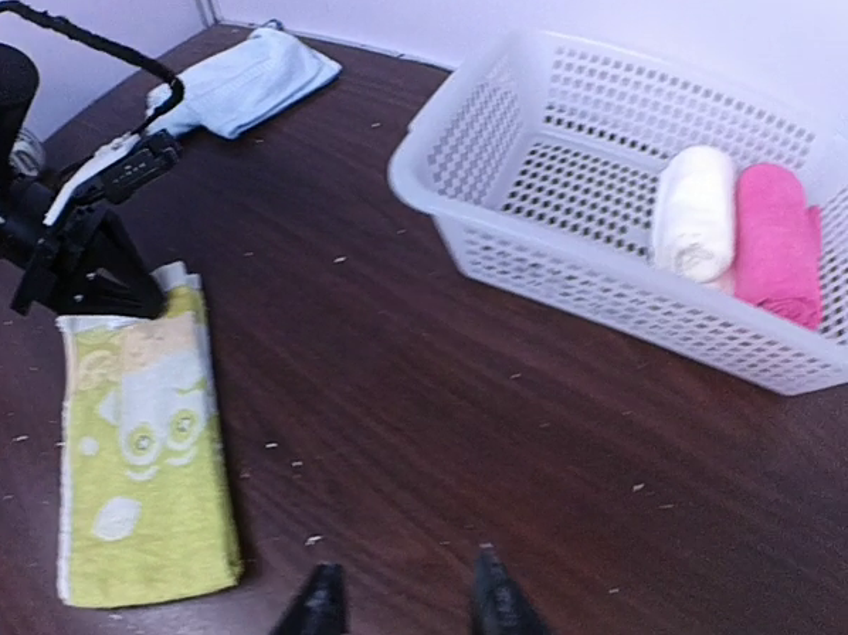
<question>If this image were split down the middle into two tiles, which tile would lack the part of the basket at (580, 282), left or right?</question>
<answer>left</answer>
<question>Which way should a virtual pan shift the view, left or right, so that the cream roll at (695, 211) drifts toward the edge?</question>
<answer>left</answer>
